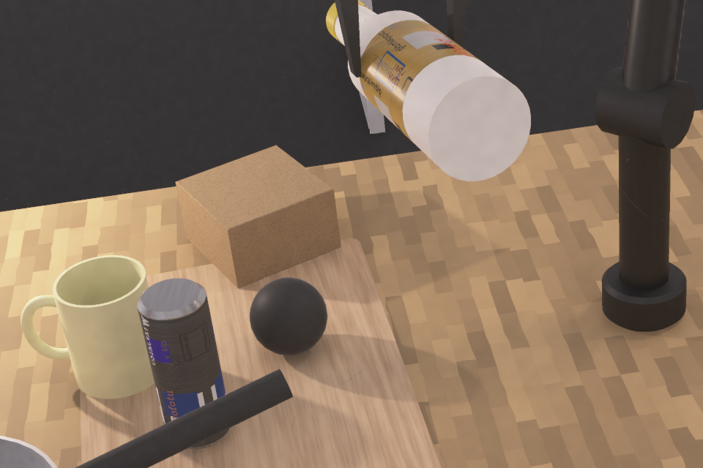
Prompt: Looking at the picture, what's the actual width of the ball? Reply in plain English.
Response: Maybe 6.5 cm.

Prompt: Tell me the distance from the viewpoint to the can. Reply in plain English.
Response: Its depth is about 104.6 cm.

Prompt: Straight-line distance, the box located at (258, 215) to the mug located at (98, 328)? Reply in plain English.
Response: It's about 21.0 cm.

